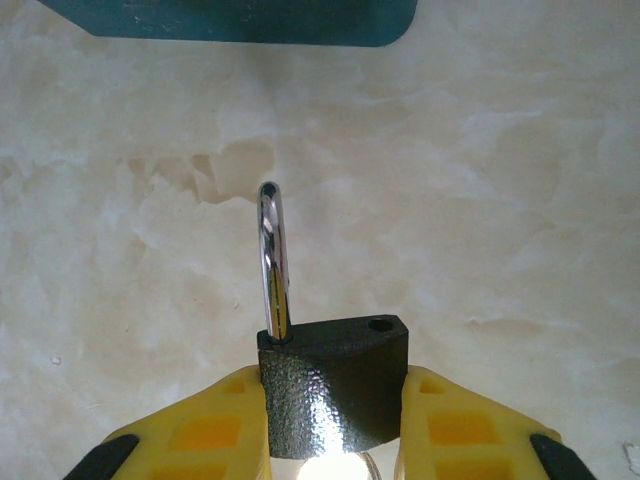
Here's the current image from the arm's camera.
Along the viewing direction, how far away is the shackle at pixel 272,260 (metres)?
0.081 m

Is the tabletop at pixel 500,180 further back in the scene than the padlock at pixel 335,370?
yep

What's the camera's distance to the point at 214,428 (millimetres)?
66 mm

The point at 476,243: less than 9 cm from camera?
nope

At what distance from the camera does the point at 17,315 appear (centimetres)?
20.1 cm

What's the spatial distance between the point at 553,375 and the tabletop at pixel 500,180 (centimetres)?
6.0 cm

